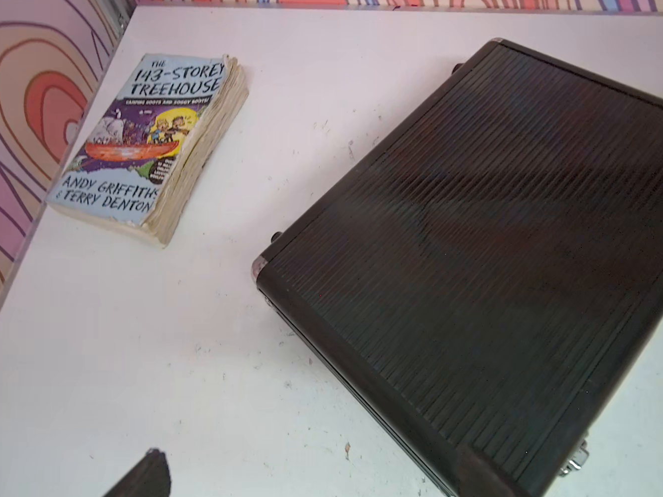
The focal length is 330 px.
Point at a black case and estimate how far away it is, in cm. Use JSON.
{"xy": [526, 247], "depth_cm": 21.8}
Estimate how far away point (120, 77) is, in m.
0.402
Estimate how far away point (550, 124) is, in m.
0.259
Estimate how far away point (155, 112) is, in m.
0.344
